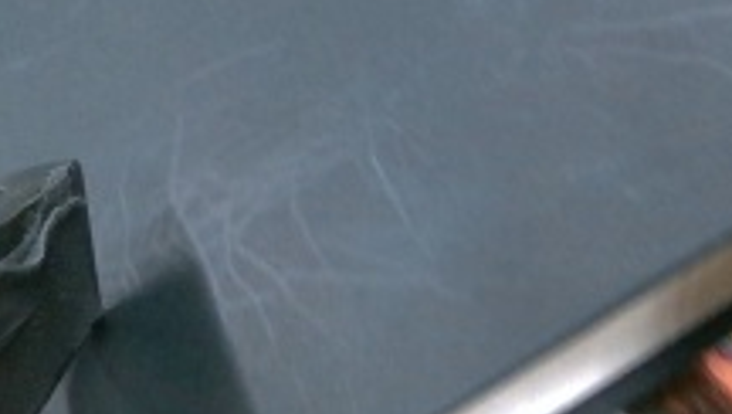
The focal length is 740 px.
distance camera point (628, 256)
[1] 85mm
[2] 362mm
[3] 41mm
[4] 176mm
[1] 85mm
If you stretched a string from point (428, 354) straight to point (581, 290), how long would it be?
19mm
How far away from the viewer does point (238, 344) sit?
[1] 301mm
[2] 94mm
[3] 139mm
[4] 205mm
[2] 94mm
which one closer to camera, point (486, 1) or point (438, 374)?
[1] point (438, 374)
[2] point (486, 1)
[1] point (438, 374)
